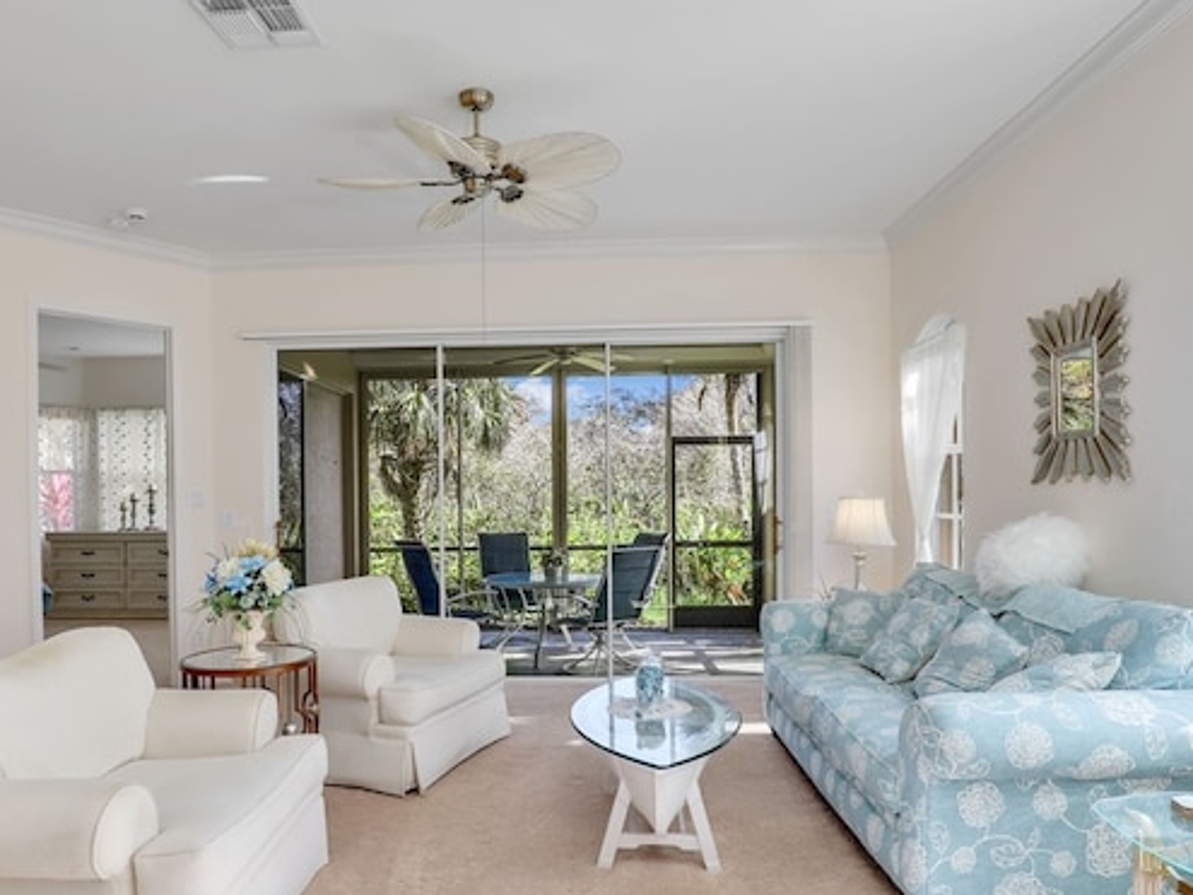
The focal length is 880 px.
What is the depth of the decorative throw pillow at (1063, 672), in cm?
266.4
